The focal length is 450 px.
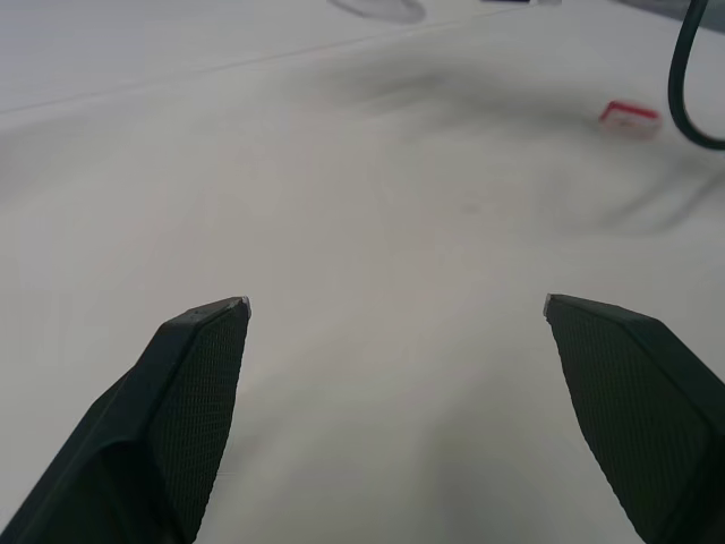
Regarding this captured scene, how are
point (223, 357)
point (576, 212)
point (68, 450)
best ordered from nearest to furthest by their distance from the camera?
point (68, 450) < point (223, 357) < point (576, 212)

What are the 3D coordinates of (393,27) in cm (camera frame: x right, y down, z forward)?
(3.0, -24.2, 43.4)

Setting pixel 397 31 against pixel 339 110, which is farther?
pixel 397 31

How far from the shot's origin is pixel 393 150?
0.273 m

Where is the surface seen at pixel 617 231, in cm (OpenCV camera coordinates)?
(13.6, -2.2, 23.6)

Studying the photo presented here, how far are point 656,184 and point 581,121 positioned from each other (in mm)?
75

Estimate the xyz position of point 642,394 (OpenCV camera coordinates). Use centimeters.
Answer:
(4.4, 1.9, 7.0)

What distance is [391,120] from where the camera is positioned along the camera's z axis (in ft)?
0.978

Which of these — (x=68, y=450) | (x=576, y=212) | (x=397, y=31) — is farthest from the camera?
(x=397, y=31)

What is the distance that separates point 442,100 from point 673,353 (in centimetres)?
29.2

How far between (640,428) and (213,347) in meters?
0.072

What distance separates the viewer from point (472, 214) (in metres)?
0.236

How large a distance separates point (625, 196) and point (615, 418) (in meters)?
0.225

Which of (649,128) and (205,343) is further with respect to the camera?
(649,128)

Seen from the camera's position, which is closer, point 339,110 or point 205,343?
point 205,343

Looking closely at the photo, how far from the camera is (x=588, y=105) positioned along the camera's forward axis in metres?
0.334

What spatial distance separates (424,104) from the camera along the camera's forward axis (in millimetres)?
317

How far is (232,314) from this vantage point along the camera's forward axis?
0.301 feet

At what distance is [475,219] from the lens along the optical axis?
0.763ft

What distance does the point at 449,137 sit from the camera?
28.9 cm

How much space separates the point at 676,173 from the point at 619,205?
0.212 feet

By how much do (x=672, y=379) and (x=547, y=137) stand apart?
269 mm

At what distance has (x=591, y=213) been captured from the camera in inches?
9.65
